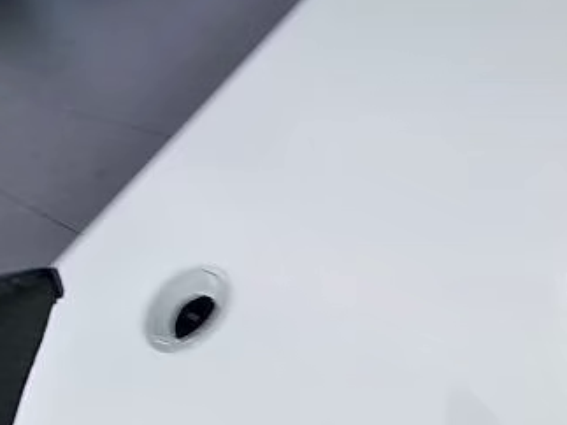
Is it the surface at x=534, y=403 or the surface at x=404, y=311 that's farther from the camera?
Of the surface at x=534, y=403 and the surface at x=404, y=311, the one farther from the camera is the surface at x=404, y=311.
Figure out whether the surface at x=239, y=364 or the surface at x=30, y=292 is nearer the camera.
From the camera's viewpoint, the closer of the surface at x=30, y=292 and the surface at x=239, y=364 is the surface at x=30, y=292.
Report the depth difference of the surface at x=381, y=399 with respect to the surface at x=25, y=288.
Taking the surface at x=25, y=288 as the reference, the surface at x=381, y=399 is farther away by 6 inches.
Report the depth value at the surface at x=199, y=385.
From the look of it, the surface at x=199, y=385 is 12 inches from the camera.
